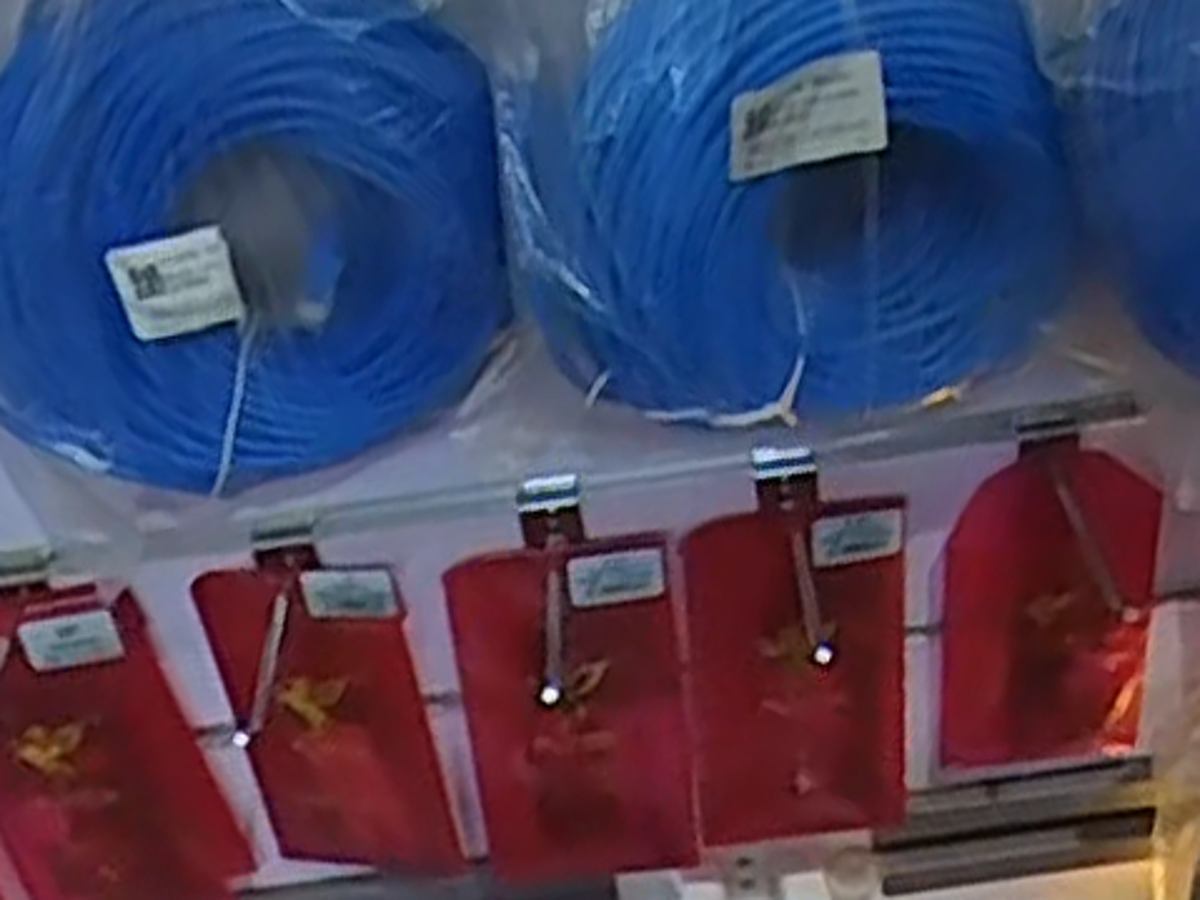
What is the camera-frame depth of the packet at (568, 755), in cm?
66.3
